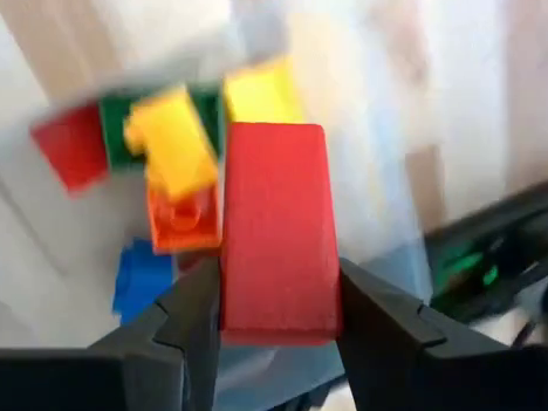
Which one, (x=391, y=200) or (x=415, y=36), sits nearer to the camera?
(x=415, y=36)

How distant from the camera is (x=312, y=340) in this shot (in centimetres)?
9.0

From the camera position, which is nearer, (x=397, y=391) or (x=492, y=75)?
(x=397, y=391)

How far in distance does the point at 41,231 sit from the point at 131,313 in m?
0.063

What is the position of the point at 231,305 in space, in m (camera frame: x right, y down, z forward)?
(-0.010, 0.023, 0.088)

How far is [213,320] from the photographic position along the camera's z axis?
0.257ft

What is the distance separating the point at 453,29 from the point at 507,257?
0.426 feet

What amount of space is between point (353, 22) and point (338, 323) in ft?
0.482

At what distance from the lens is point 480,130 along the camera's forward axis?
8.94 inches

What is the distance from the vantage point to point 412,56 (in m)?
0.197

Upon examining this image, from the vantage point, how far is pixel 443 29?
0.196 meters

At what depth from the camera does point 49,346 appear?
0.686ft

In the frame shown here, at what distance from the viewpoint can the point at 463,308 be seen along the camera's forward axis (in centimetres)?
26.4

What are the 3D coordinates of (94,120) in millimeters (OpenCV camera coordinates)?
(-75, -36, 152)

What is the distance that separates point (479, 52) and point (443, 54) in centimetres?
2.1

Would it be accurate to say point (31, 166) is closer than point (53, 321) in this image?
Yes

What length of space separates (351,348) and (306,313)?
1.3cm

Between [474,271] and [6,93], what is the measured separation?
0.275 metres

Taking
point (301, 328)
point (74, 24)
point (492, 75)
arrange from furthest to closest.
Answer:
point (492, 75), point (74, 24), point (301, 328)

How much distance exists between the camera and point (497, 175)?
0.801 feet

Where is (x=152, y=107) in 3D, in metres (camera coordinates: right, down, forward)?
(-0.040, -0.032, 0.123)

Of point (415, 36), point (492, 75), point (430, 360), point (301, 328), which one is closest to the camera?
point (430, 360)

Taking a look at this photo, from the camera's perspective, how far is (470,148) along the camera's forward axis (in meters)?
0.230
